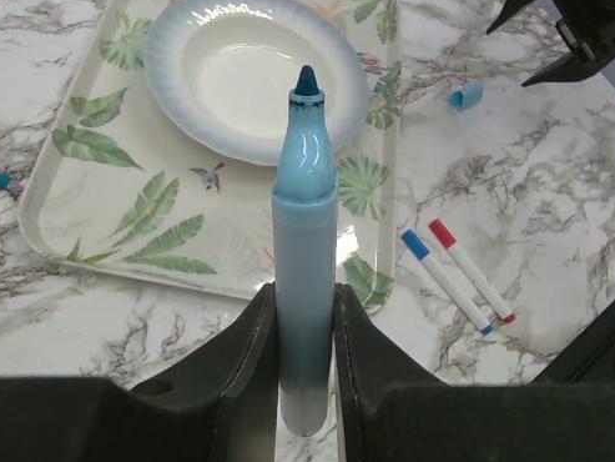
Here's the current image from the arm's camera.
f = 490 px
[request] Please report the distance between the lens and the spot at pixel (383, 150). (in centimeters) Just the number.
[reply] 51
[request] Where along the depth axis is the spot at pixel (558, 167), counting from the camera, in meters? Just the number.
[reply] 0.58
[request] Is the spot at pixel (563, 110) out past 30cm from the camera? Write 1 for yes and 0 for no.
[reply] 1
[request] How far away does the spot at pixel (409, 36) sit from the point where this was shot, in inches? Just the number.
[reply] 24
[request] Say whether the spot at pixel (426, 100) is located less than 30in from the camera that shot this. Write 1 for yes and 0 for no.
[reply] 1
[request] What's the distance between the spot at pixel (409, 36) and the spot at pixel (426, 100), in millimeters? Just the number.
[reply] 100
